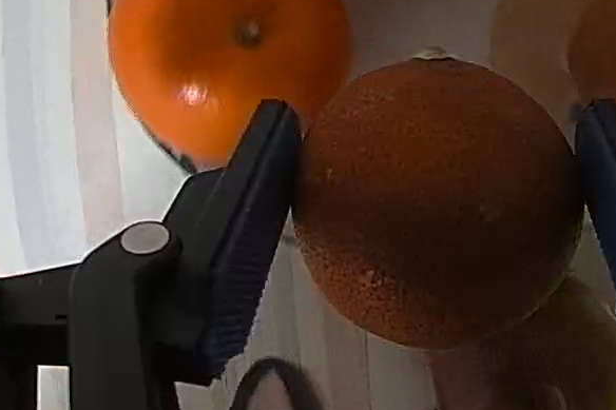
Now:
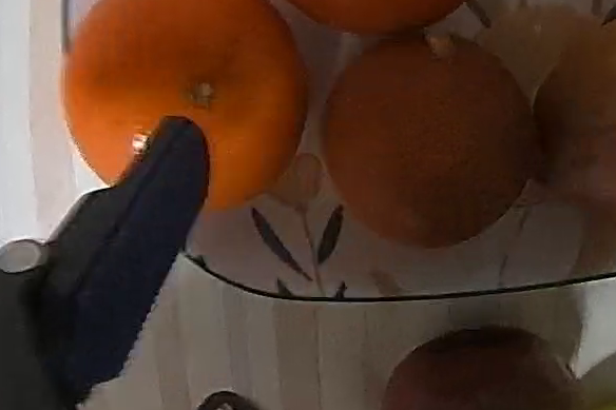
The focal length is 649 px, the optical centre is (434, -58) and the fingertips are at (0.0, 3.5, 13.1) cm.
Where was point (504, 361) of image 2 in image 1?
[549, 307]
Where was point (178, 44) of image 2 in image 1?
out of view
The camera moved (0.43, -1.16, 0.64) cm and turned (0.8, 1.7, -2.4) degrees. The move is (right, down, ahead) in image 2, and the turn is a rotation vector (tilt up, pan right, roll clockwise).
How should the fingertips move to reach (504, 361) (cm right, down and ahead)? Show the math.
In image 1: (549, 307)
Lens distortion: too large to triangulate
Estimated depth ≈ 16.2 cm
Right of the camera ≈ 2.1 cm
Down from the camera ≈ 12.4 cm
Offset = (right, down, depth) − fingertips = (2.1, 12.4, 16.2) − (0.0, 3.5, 13.1) = (2.1, 8.9, 3.1) cm
Would closing now pinch that exact spot? no
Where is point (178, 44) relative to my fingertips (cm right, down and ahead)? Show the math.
In image 1: out of view, so can't triangulate
Estimated depth ≈ 13.5 cm
Right of the camera ≈ -5.7 cm
Down from the camera ≈ 2.3 cm
Offset = (right, down, depth) − fingertips = (-5.7, 2.3, 13.5) − (0.0, 3.5, 13.1) = (-5.7, -1.2, 0.4) cm
Would closing now pinch that exact spot? no
